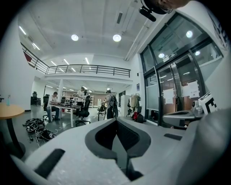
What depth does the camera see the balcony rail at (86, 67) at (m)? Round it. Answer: 3.79 m
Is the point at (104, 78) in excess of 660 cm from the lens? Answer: no
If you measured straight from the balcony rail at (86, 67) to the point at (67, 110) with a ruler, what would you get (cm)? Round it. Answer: 420 cm
